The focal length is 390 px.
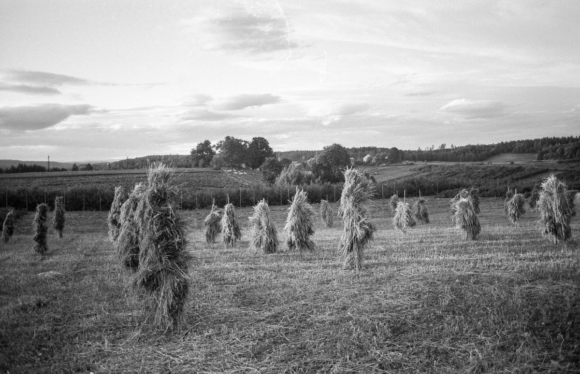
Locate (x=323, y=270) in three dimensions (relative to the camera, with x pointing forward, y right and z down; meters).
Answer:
(13.34, 1.14, 2.87)

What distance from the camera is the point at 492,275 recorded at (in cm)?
1162

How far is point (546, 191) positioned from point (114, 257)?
19.5m

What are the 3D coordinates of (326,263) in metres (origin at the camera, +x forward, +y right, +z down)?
(14.68, 1.40, 2.90)

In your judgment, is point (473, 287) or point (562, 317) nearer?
point (562, 317)

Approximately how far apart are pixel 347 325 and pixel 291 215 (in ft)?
30.4

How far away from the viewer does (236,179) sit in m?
71.9

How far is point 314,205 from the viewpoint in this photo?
48.6 meters

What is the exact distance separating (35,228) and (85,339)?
1373 centimetres

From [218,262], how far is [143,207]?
7609 mm

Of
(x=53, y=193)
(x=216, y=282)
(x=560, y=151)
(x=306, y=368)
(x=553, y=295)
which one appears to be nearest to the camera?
(x=306, y=368)

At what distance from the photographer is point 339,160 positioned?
66.7m

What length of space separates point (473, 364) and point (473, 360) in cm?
8

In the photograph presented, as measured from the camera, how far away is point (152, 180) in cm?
827

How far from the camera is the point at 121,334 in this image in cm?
795

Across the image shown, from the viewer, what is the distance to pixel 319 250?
17812mm

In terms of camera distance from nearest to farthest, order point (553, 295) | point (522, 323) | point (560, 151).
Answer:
point (522, 323), point (553, 295), point (560, 151)

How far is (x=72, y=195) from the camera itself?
150 feet

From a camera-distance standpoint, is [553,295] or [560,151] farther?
[560,151]

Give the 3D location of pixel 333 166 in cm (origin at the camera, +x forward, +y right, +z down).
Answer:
(6625, 750, -348)

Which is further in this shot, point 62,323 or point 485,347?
point 62,323

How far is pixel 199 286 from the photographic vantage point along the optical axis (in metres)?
11.5

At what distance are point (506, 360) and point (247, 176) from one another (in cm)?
7246
